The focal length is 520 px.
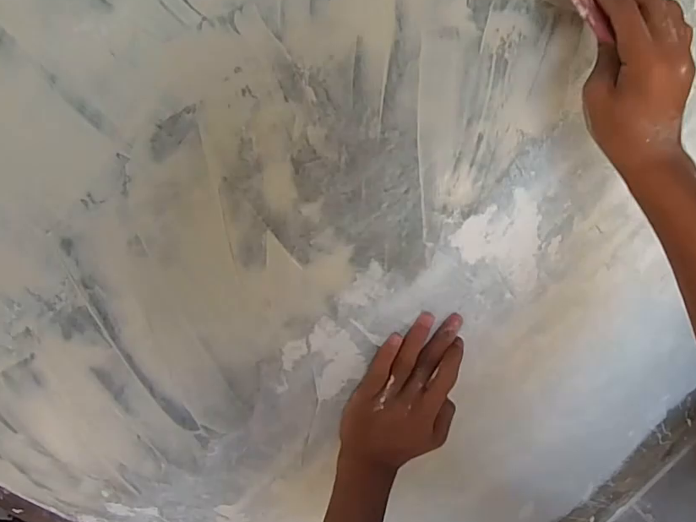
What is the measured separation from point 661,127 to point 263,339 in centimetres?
33.9

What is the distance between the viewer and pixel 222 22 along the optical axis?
0.282 m

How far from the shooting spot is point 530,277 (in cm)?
48.4

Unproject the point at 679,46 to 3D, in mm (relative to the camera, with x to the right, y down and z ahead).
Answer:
(208, -139, 263)

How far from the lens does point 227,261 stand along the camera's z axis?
370mm

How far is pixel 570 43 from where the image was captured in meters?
0.355

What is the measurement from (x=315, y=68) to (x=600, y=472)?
38.15 inches

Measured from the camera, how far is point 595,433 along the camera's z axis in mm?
783

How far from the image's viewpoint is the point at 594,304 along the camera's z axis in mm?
549

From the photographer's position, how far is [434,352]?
1.543 feet

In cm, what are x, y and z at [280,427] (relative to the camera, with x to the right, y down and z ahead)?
(-7.3, 15.8, 48.1)

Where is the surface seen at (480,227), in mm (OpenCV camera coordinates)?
(113, -28, 430)

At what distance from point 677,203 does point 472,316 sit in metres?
0.240

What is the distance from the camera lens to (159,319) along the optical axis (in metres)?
0.374

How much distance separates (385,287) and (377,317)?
0.105ft

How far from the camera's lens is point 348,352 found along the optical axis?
0.457 metres
